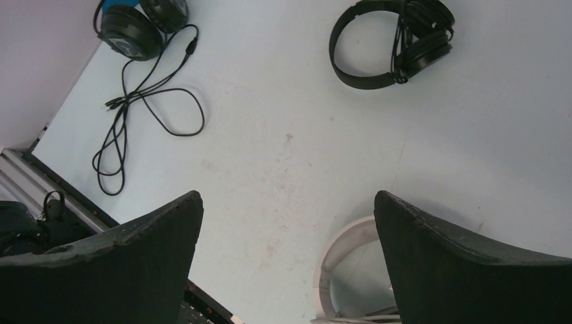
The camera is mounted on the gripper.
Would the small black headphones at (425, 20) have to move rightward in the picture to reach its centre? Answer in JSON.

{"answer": "no"}

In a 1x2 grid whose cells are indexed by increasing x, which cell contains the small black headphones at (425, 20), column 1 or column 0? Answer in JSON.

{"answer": "column 1"}

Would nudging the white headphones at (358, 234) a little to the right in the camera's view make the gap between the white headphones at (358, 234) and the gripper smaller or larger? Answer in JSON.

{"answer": "larger"}

